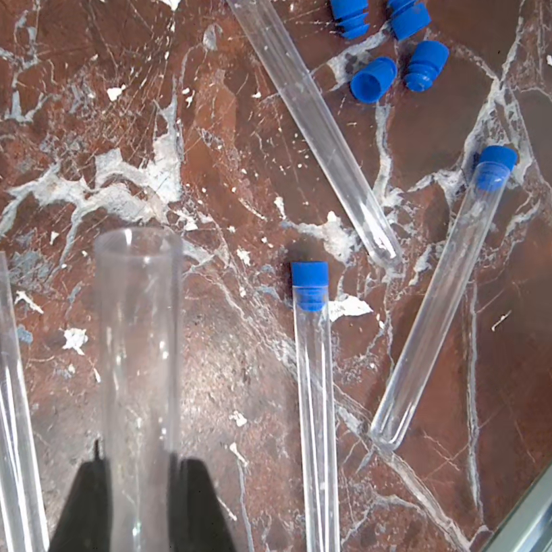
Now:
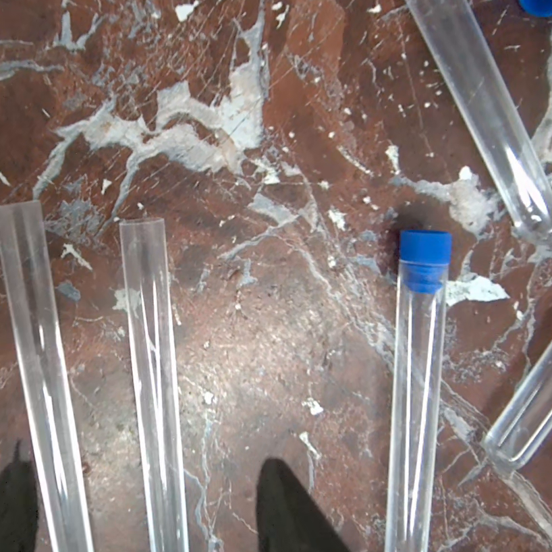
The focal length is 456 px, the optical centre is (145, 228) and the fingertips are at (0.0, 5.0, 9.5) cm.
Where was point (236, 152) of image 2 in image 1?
[162, 205]
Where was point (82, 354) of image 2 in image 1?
[36, 394]
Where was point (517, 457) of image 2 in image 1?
[393, 441]
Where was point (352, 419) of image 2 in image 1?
[270, 426]
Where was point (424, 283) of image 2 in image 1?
[312, 302]
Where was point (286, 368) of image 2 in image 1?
[214, 387]
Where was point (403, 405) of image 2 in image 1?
[308, 409]
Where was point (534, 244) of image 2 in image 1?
[384, 268]
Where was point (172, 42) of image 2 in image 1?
[105, 117]
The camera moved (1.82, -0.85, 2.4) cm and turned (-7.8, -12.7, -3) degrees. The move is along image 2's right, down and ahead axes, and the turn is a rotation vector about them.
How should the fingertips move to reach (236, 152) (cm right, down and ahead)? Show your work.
Same point in image 1: (162, 205)
Lens distortion: small
Corrected for the turn = (162, 205) rotated by (7.8, 12.7, 3) degrees = (270, 144)
Disparity in x = 270 - 236 = 34 px
Pixels from centre = 270 - 145 = 125 px
Depth = (focal length * move right - pixels from centre * move ahead) / disparity = (456 * 1.82 - 125 * 2.4) / 34 = (829.92 - 300) / 34 = 529.92 / 34 = 15.6 cm
Right of the camera: about 3.1 cm
Down from the camera: about -2.4 cm
Offset = (right, down, depth) - fingertips = (3.1, -2.4, 15.6) - (0.0, 5.0, 9.5) = (3.1, -7.4, 6.1) cm
Between the fingers? no
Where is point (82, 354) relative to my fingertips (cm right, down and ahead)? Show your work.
Same point in image 1: (36, 394)
Lens distortion: small
Corrected for the turn = (36, 394) rotated by (7.8, 12.7, 3) degrees = (135, 320)
Disparity in x = 135 - 82 = 53 px
Pixels from centre = 135 - 145 = -10 px
Depth = (focal length * move right - pixels from centre * move ahead) / disparity = (456 * 1.82 - (-10) * 2.4) / 53 = (829.92 - (-24)) / 53 = 853.92 / 53 = 16.1 cm
Right of the camera: about -2.2 cm
Down from the camera: about 4.2 cm
Offset = (right, down, depth) - fingertips = (-2.2, 4.2, 16.1) - (0.0, 5.0, 9.5) = (-2.2, -0.8, 6.6) cm
Between the fingers? no
